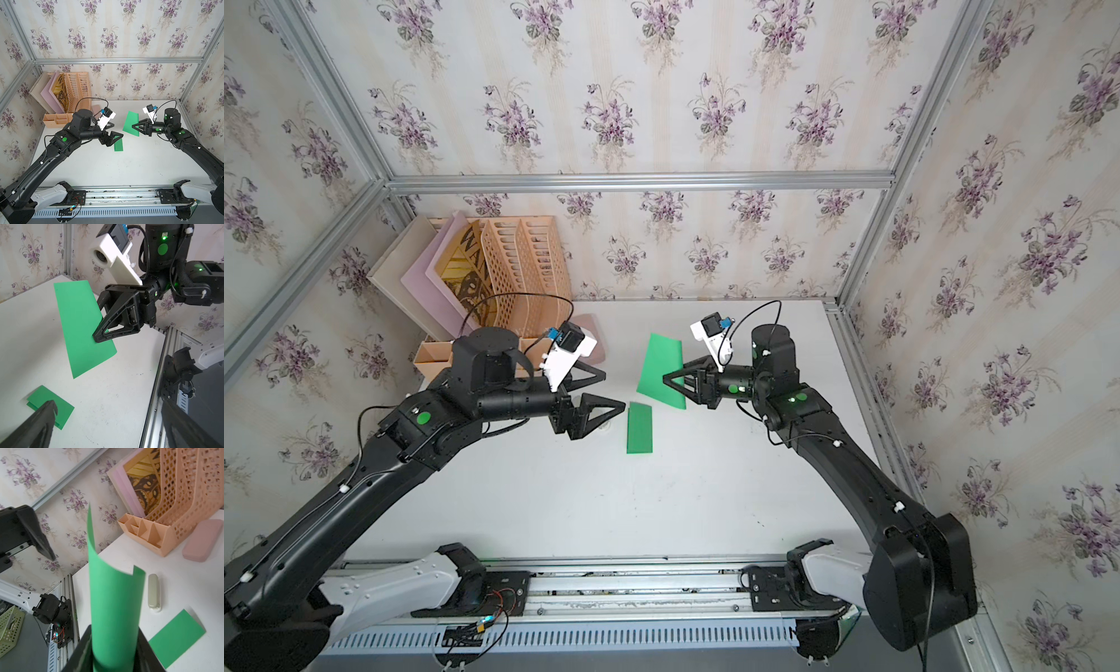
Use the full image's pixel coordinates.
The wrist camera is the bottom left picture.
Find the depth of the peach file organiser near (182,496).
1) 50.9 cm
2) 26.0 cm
1
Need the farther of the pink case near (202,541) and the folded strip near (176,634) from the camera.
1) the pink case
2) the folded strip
1
